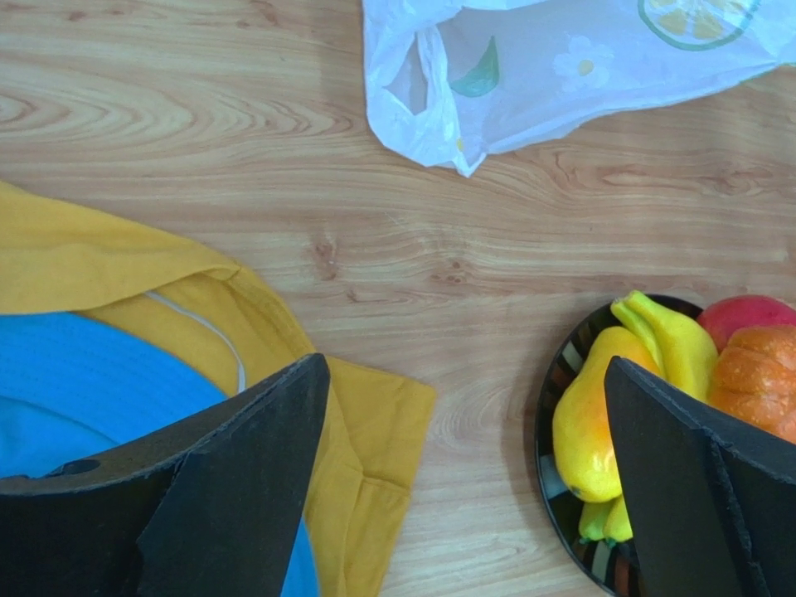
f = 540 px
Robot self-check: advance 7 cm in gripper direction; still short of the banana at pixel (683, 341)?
Yes
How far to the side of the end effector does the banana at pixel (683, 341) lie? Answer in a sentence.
In the left-right direction, the banana at pixel (683, 341) is displaced from the claw by 14.4 cm to the right.
